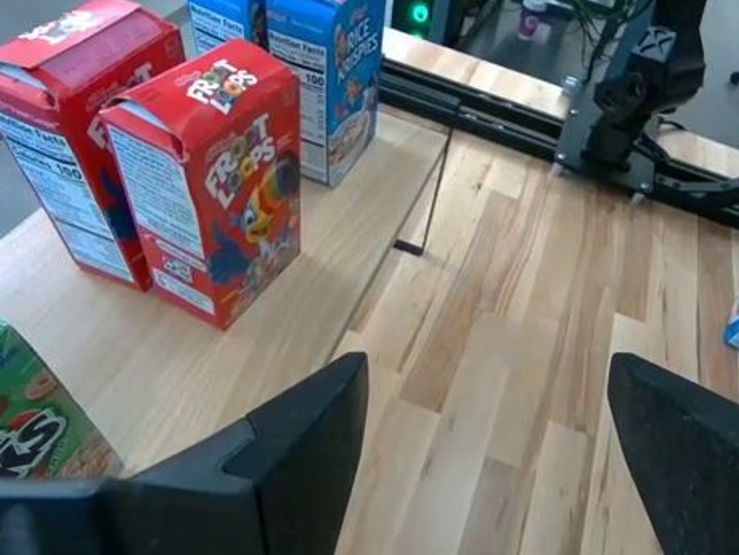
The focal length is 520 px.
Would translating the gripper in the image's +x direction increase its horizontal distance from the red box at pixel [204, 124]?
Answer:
yes
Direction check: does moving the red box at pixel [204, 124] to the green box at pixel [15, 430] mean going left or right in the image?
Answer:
left
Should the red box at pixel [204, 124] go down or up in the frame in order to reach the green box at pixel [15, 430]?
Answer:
down
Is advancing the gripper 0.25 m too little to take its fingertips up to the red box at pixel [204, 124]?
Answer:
no
